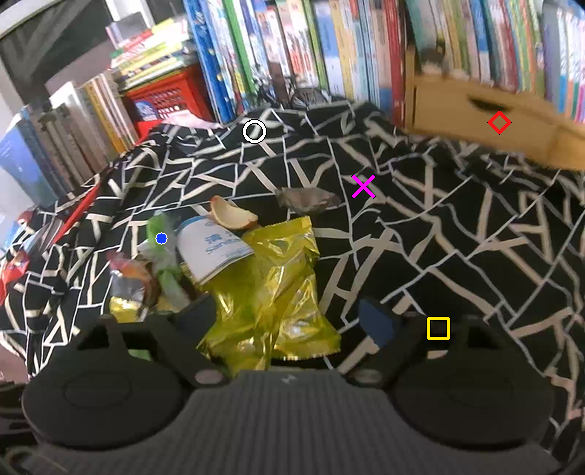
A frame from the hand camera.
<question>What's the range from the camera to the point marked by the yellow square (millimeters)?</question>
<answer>75 millimetres</answer>
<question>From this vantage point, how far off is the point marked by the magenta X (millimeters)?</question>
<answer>304 millimetres</answer>
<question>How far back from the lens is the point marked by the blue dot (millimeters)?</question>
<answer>272 millimetres</answer>
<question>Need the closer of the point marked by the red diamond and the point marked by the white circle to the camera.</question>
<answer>the point marked by the red diamond</answer>
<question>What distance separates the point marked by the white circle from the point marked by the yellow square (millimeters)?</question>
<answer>422 millimetres</answer>
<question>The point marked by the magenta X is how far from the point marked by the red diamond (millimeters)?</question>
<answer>248 millimetres</answer>
